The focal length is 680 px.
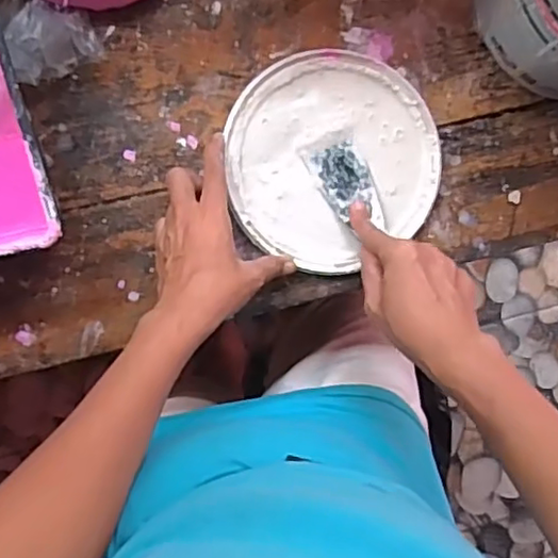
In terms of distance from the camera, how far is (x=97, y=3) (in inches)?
20.15

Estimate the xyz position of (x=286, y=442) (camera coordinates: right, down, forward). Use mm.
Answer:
(5, 105, 442)

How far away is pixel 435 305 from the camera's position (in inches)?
18.42

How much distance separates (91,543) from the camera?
1.158 feet

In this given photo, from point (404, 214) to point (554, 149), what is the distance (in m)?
0.147

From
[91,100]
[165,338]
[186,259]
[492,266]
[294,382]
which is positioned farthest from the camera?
[492,266]

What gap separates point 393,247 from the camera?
0.490m

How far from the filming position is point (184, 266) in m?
0.482

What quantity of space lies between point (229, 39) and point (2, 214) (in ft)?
0.746

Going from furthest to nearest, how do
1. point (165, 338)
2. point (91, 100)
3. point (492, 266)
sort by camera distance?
point (492, 266) > point (91, 100) > point (165, 338)

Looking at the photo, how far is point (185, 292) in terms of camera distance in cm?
46.1

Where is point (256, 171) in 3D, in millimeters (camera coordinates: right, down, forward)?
(-19, -88, 554)

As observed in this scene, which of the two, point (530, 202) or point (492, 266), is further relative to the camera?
point (492, 266)

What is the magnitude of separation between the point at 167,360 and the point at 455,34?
1.201ft

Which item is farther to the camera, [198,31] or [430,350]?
[198,31]

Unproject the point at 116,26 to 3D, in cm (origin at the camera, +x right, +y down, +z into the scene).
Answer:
(-13.0, -20.2, 54.2)

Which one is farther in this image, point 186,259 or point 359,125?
point 359,125

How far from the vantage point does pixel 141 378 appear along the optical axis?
412 millimetres

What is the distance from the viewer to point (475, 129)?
57.5 cm

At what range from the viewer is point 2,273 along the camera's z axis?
55.1 centimetres

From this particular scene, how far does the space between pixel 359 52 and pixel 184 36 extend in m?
0.144

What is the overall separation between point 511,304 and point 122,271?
39.13 inches

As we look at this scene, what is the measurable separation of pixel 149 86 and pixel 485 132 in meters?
0.284
